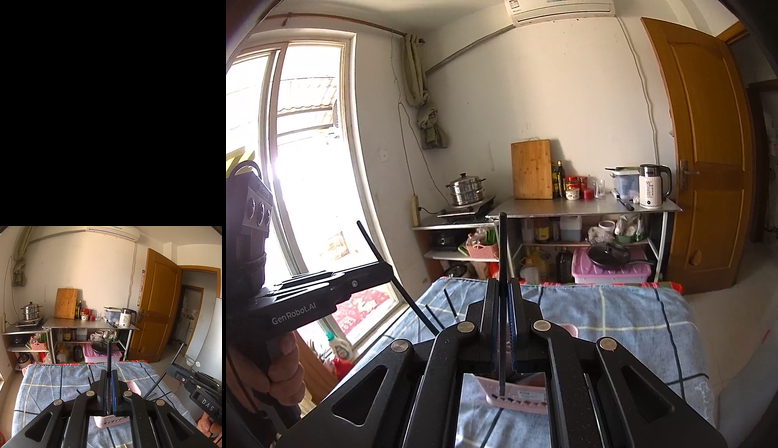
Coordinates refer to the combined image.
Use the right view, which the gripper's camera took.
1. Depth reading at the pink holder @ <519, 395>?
0.8 ft
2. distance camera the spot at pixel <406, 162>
4.9 ft
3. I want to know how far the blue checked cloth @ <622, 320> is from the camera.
1.3 ft
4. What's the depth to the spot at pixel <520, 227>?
5.3 ft
